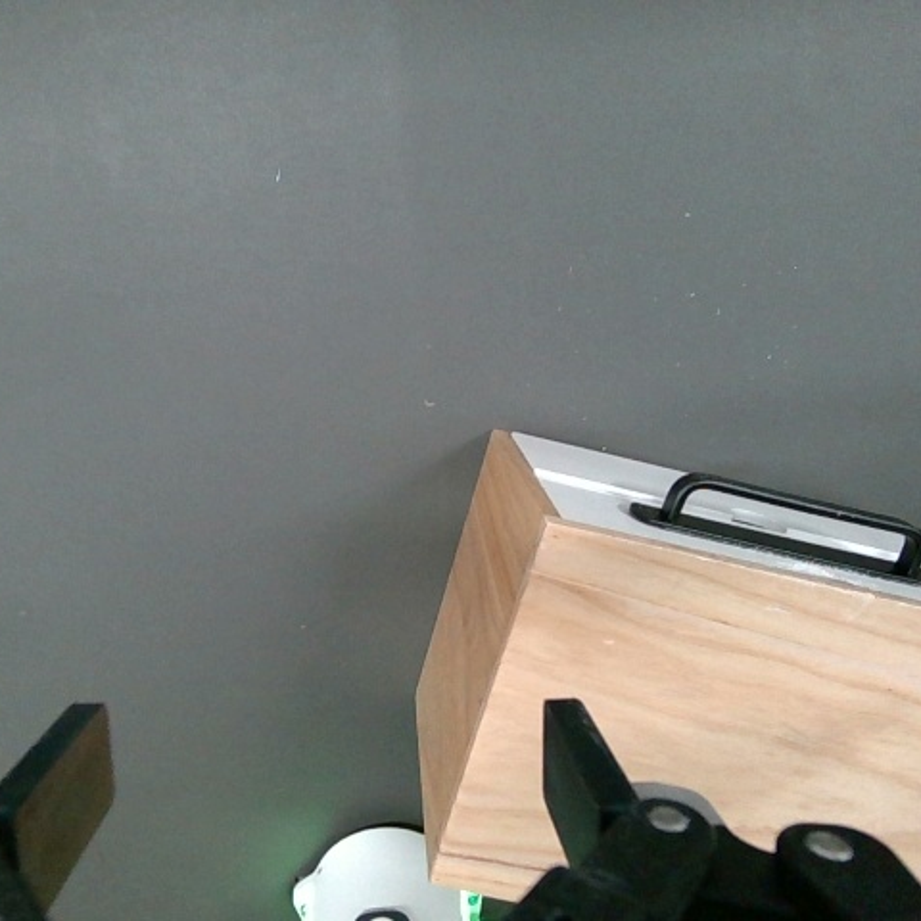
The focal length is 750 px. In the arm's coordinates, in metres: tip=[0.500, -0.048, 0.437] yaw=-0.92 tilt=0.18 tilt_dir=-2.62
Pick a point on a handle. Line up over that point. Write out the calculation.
Handle: at (904, 566)
Spot straight below the gripper: (376, 400)
Gap right in the picture: about 0.331 m
Gap up in the picture: about -0.081 m
Picture right, in the arm's axes = (cos(yaw), sin(yaw)) = (cos(-0.92), sin(-0.92)) = (0.606, -0.796)
Picture up, in the arm's axes = (-sin(yaw), cos(yaw)) = (0.796, 0.606)
Move = gap right * picture right + gap up * picture up = 0.331 * (0.606, -0.796) + (-0.081) * (0.796, 0.606) = (0.136, -0.313) m
New position = tip + move = (0.500, -0.048) + (0.136, -0.313) = (0.636, -0.361) m
Distance to move = sqrt(0.136^2 + (-0.313)^2) = 0.341 m
Lined up to begin with (within 0.02 m)? 0.341 >= 0.02, so no
